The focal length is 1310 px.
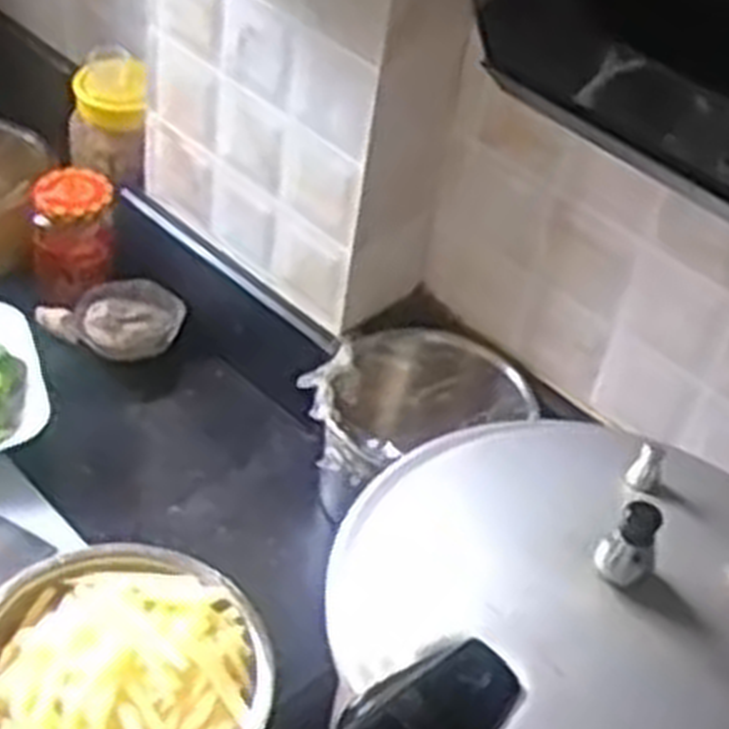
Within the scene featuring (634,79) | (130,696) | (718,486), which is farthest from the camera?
(634,79)

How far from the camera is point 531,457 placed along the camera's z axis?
0.72 meters

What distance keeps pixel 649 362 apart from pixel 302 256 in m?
0.28

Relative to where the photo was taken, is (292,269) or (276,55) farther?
(292,269)

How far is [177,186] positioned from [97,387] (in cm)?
18.4

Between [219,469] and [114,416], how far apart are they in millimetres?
109

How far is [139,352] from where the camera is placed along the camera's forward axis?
43.91 inches

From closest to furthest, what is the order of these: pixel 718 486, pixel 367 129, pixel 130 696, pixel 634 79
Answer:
pixel 718 486 < pixel 130 696 < pixel 367 129 < pixel 634 79

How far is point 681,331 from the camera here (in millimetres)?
910

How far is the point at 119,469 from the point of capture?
3.428 feet

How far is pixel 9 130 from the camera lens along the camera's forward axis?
1.17 meters

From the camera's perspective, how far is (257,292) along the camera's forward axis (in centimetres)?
111.2

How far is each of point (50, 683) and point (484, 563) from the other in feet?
0.95

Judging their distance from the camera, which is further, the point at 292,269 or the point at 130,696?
the point at 292,269

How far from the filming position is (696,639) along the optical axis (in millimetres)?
634

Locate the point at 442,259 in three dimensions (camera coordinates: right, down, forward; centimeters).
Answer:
(5.9, -8.0, 102.2)

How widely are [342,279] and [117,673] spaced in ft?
1.16

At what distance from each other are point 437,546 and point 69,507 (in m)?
0.44

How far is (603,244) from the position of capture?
923 millimetres

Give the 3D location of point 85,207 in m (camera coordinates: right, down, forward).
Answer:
(-0.235, -0.132, 1.099)

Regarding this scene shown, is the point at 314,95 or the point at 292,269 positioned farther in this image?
the point at 292,269

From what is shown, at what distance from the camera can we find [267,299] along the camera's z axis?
3.652 feet

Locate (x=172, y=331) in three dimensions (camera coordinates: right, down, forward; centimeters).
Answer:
(-16.5, -2.9, 112.2)
